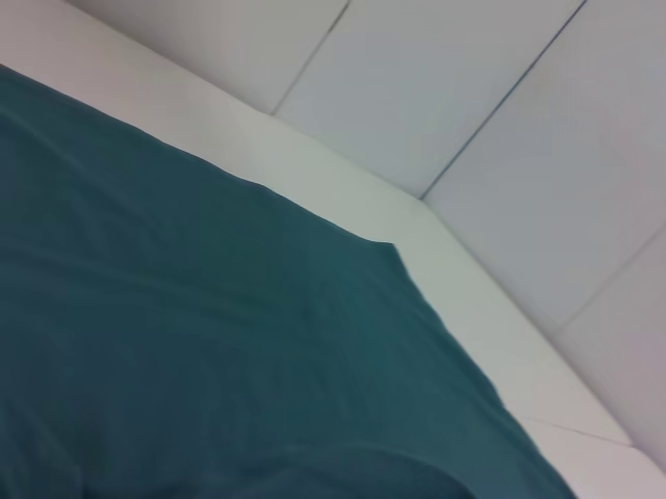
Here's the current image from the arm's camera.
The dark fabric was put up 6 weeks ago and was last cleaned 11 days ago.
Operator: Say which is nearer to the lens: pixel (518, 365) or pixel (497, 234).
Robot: pixel (518, 365)
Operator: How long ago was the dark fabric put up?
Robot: The dark fabric was put up 6 weeks ago.
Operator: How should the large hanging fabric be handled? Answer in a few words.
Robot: Gently, without tugging it down
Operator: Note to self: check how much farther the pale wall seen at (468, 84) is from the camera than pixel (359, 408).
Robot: approximately 69.9 centimeters
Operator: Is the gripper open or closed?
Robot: Can't tell, no gripper clearly visible
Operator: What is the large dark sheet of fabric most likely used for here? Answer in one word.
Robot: Covering
